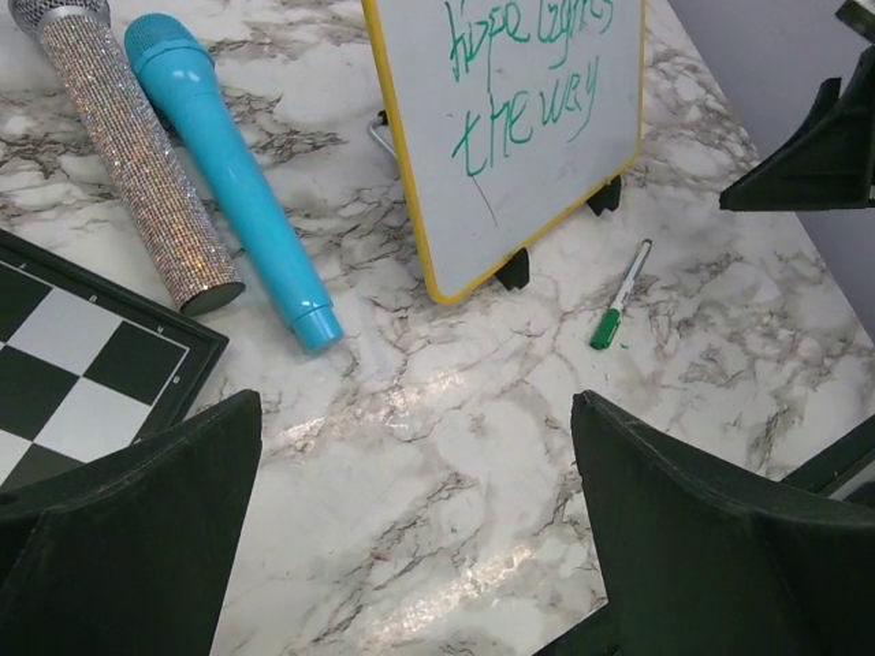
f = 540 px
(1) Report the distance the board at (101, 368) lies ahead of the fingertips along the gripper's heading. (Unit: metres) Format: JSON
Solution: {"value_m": 0.076}
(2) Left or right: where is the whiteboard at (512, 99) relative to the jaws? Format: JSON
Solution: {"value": "right"}
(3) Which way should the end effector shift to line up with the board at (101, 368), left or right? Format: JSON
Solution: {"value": "left"}
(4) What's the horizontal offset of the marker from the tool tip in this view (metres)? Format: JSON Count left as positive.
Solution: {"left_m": -0.144}
